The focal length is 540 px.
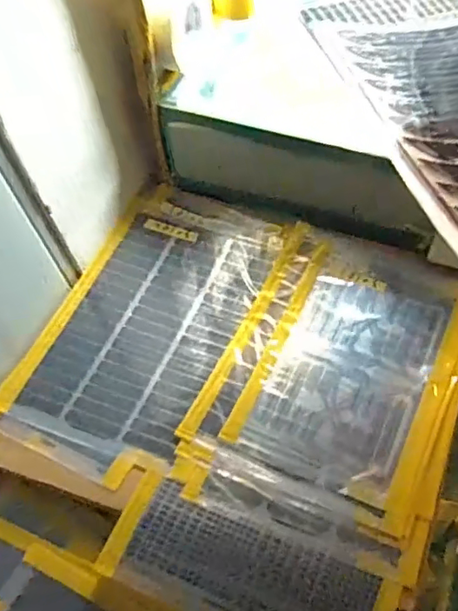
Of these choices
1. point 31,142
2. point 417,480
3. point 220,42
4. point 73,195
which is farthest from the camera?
point 220,42

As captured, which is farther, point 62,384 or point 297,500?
point 62,384

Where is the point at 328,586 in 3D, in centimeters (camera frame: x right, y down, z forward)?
(13.6, 38.7, 69.1)

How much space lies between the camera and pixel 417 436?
2.566 ft

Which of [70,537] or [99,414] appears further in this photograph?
[99,414]

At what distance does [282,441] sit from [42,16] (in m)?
0.670

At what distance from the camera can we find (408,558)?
0.696 m

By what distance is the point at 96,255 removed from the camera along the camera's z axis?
105.8 cm

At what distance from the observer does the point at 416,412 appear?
2.637 feet

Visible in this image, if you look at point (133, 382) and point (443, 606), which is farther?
point (443, 606)

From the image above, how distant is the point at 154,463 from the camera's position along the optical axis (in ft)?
2.670

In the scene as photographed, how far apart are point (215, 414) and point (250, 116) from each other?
52.2 centimetres

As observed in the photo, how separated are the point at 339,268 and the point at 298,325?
0.141m

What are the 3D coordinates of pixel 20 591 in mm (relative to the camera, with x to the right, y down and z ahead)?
(-288, 405, 765)

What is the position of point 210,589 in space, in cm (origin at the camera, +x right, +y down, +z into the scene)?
(-2.3, 39.3, 71.4)

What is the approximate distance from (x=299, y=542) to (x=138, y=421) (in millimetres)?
314

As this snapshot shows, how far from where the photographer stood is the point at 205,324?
950mm

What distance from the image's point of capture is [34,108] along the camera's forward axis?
824mm

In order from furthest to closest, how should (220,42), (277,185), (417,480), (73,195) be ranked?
(220,42) → (277,185) → (73,195) → (417,480)

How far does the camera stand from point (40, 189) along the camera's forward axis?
88.2cm

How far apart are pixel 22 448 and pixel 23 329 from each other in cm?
20.6

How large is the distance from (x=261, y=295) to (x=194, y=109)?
33.1 cm

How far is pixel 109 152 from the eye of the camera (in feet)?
3.281
